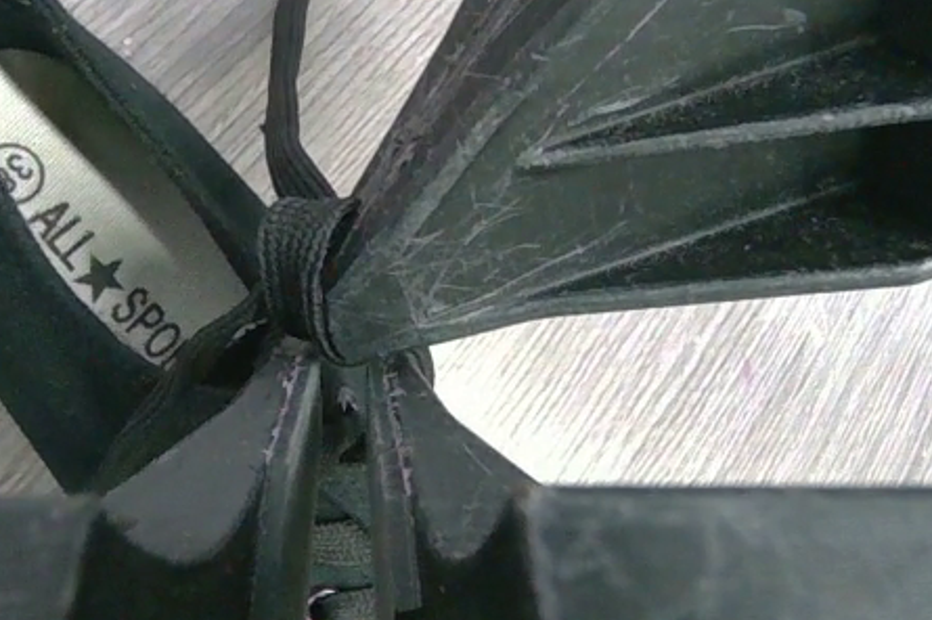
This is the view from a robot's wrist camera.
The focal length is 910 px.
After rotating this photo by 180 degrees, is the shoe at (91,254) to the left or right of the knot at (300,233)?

right

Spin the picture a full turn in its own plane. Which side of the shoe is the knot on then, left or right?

right

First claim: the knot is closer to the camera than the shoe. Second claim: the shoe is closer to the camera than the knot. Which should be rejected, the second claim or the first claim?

the second claim

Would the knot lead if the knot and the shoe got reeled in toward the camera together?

yes

